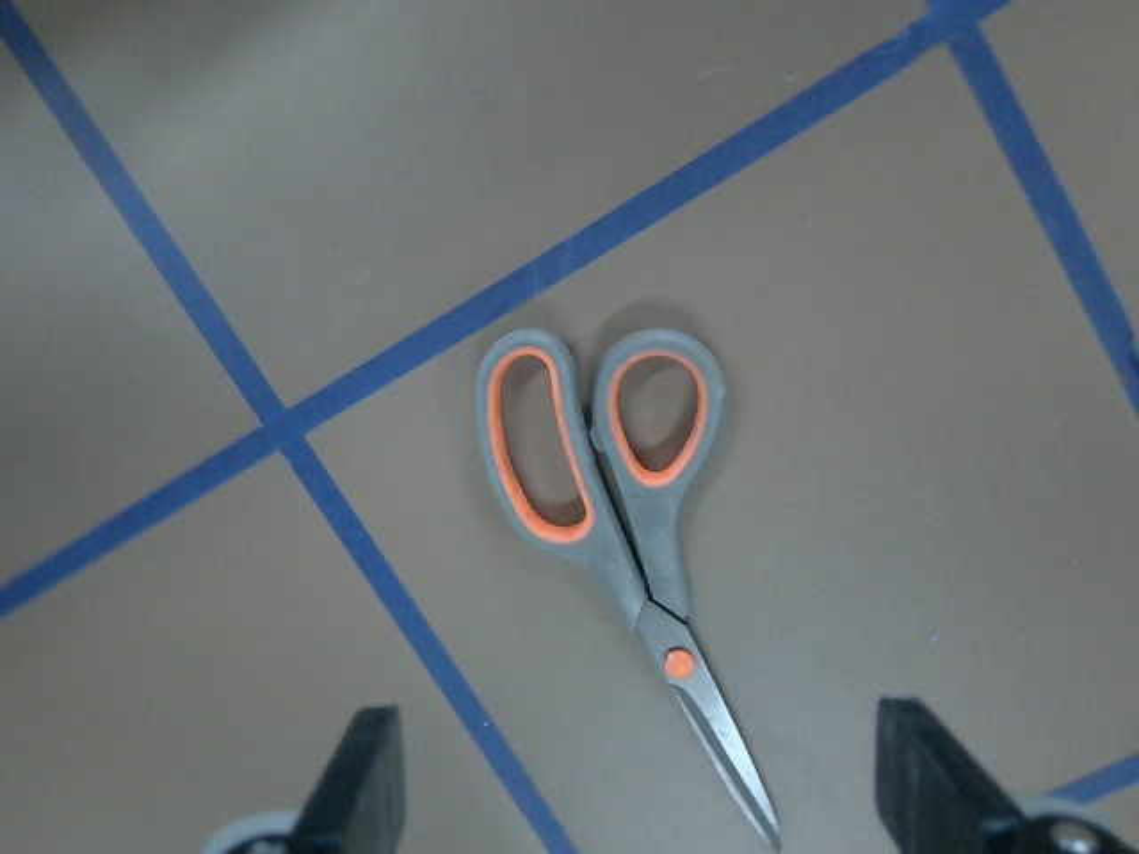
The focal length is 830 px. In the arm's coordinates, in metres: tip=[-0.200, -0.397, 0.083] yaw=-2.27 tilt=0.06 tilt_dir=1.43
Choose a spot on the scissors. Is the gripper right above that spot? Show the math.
Scissors: pixel (630, 552)
Spot straight below the gripper: (629, 582)
Gap right in the picture ≈ 0.000 m
Gap up in the picture ≈ 0.009 m
Picture right, in the arm's axes = (cos(yaw), sin(yaw)) = (cos(-2.27), sin(-2.27)) = (-0.644, -0.765)
Picture up, in the arm's axes = (-sin(yaw), cos(yaw)) = (0.765, -0.644)
Move = gap right * picture right + gap up * picture up = 0.000 * (-0.644, -0.765) + 0.009 * (0.765, -0.644) = (0.007, -0.006) m
Target = tip + move = (-0.200, -0.397) + (0.007, -0.006) = (-0.193, -0.403) m
Length of the move = sqrt(0.007^2 + (-0.006)^2) = 0.009 m
Lined up (within 0.02 m)? 0.009 < 0.02, so yes
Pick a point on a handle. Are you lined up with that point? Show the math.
Handle: pixel (591, 543)
Spot straight below the gripper: (629, 582)
Gap right in the picture ≈ -0.011 m
Gap up in the picture ≈ 0.013 m
Picture right, in the arm's axes = (cos(yaw), sin(yaw)) = (cos(-2.27), sin(-2.27)) = (-0.644, -0.765)
Picture up, in the arm's axes = (-sin(yaw), cos(yaw)) = (0.765, -0.644)
Move = gap right * picture right + gap up * picture up = -0.011 * (-0.644, -0.765) + 0.013 * (0.765, -0.644) = (0.017, 0.000) m
Target = tip + move = (-0.200, -0.397) + (0.017, 0.000) = (-0.183, -0.397) m
Length of the move = sqrt(0.017^2 + 0.000^2) = 0.017 m
Lined up (within 0.02 m)? 0.017 < 0.02, so yes
